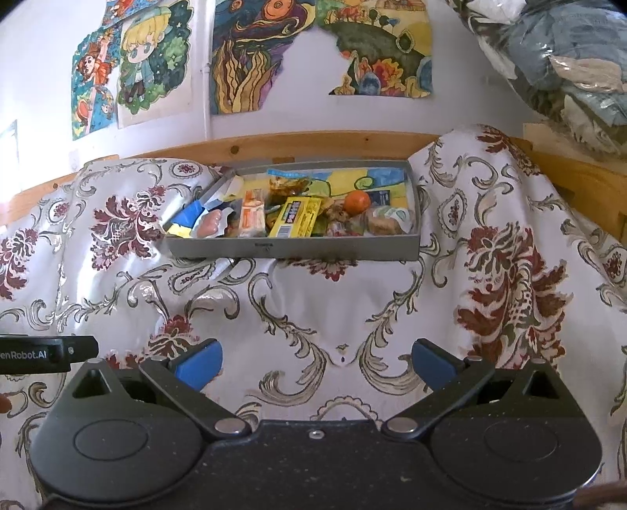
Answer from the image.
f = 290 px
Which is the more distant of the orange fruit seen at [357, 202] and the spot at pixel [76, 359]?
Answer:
orange fruit seen at [357, 202]
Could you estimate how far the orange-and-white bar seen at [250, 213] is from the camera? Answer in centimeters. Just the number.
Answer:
40.7
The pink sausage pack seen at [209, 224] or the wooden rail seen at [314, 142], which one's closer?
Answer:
pink sausage pack
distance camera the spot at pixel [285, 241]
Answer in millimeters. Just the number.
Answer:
344
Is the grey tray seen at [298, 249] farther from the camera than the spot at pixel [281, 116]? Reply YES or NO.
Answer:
NO
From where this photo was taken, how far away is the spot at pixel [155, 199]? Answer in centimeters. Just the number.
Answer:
45.2
